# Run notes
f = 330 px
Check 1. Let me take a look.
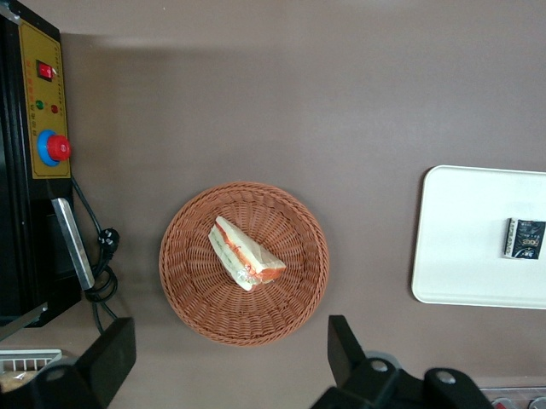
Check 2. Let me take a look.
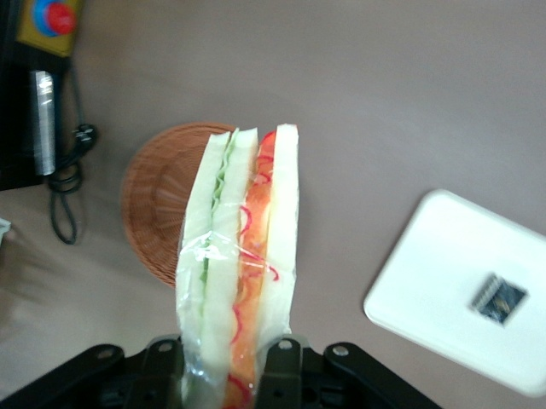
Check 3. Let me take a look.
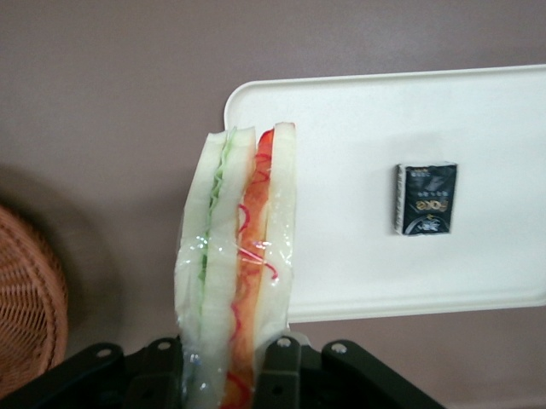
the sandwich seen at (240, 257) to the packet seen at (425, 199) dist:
0.29 m
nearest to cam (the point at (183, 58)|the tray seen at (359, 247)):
the point at (183, 58)
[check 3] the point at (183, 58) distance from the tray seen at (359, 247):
0.28 m
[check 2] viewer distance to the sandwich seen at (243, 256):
0.12 m
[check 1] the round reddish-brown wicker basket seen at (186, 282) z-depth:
0.61 m
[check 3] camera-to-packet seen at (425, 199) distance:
0.35 m
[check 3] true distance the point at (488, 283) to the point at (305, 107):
0.30 m
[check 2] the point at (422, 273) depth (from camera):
0.59 m
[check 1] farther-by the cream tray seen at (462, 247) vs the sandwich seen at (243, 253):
0.12 m
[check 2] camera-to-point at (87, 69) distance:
0.56 m
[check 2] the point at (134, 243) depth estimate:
0.56 m
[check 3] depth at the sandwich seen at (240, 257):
0.12 m
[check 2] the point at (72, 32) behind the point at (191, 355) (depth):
0.41 m
